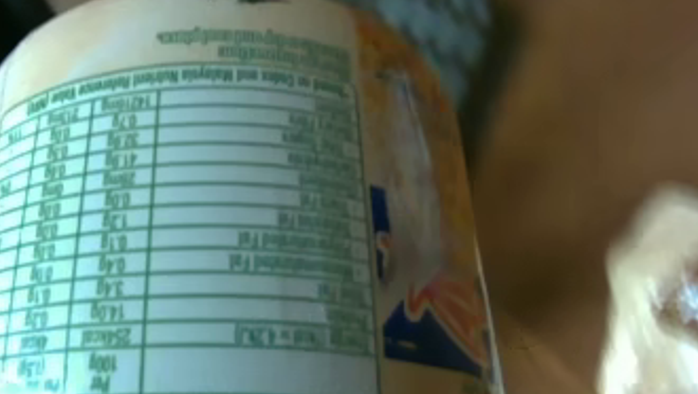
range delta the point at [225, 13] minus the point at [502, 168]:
-44.2 centimeters
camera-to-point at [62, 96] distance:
7.7 centimeters
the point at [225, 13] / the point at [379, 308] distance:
3.9 centimeters
